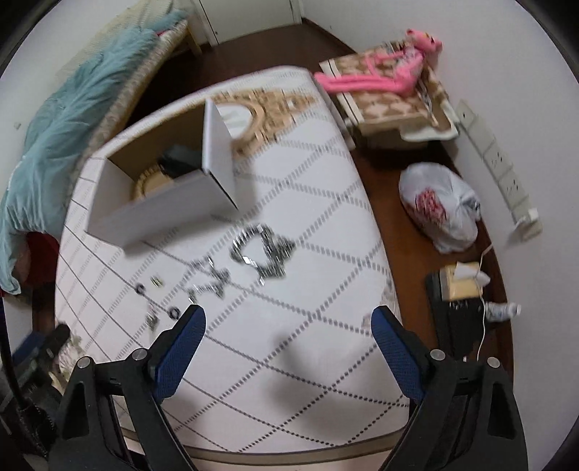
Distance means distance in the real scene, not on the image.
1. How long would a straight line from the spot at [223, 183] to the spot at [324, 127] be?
15 centimeters or so.
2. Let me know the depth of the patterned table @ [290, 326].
Somewhere near 19 centimeters.
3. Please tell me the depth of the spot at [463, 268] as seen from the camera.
Its depth is about 46 centimeters.
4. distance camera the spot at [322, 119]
25 centimeters, roughly.
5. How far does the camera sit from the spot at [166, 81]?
Roughly 132 centimeters from the viewpoint.
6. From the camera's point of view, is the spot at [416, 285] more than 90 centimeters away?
No.
